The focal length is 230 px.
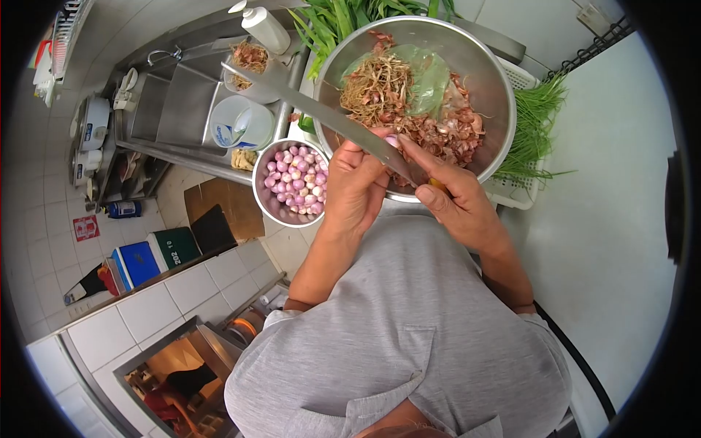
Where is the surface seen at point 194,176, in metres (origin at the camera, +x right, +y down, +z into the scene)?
(-1.337, -0.289, 1.724)

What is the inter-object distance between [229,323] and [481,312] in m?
1.119

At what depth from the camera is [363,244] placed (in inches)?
15.72

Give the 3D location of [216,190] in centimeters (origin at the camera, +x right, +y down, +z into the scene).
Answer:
(-103.6, -14.6, 166.2)

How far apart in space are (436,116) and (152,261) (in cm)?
198.8

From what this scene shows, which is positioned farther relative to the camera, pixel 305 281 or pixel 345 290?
pixel 305 281

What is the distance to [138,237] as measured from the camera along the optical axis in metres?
1.281

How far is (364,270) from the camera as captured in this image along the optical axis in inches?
12.97

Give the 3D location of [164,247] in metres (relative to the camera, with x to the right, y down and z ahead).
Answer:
(-1.458, 0.327, 1.404)

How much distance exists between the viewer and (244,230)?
5.416 ft

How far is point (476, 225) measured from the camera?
20.2cm

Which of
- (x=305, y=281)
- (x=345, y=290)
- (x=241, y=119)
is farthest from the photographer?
(x=241, y=119)

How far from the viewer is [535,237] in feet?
1.205

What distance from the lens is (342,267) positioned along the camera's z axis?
341mm

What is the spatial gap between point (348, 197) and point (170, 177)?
2135 mm

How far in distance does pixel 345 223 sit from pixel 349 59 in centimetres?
34.9

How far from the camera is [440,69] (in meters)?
0.300

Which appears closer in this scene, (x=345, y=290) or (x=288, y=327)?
(x=288, y=327)

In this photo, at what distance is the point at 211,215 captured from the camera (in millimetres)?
1693

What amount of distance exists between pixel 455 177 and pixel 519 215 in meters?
0.426

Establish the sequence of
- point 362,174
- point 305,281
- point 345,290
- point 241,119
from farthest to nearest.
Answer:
point 241,119, point 305,281, point 345,290, point 362,174

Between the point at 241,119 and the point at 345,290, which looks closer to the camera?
the point at 345,290

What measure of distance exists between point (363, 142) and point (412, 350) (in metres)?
0.199
